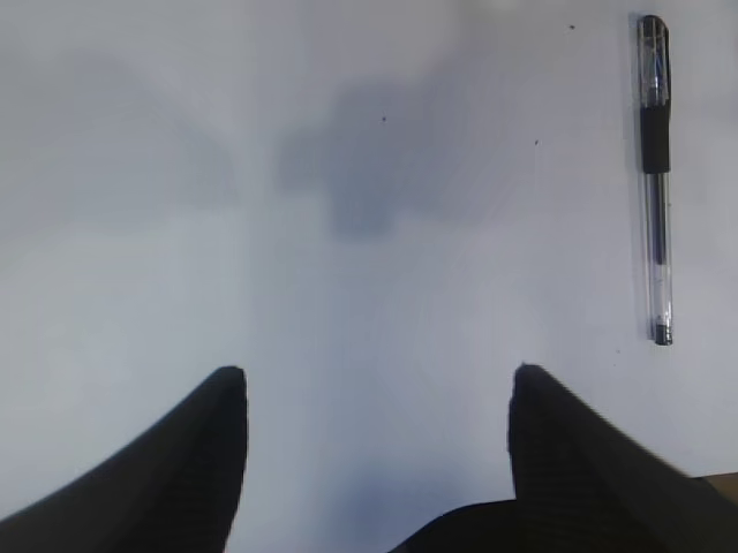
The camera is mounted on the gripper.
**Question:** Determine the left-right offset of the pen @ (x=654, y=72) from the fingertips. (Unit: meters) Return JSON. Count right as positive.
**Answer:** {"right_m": 0.123}

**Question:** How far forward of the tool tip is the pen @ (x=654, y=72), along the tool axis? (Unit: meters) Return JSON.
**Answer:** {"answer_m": 0.165}

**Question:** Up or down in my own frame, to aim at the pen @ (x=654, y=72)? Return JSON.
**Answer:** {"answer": "up"}

